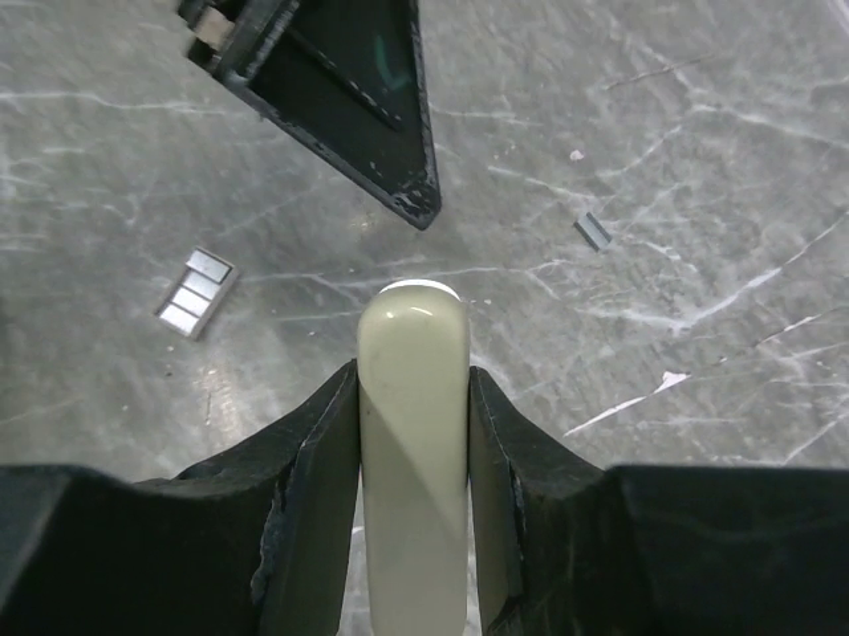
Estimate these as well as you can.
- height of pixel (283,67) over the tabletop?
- Approx. 20.3 centimeters
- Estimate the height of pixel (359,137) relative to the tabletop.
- Approx. 18.4 centimeters
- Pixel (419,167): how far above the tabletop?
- Approx. 17.2 centimeters
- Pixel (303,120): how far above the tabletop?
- Approx. 19.3 centimeters
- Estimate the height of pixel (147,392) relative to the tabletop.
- Approx. 0.0 centimeters
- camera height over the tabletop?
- Approx. 34.2 centimeters
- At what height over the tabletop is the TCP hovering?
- Approx. 19.2 centimeters
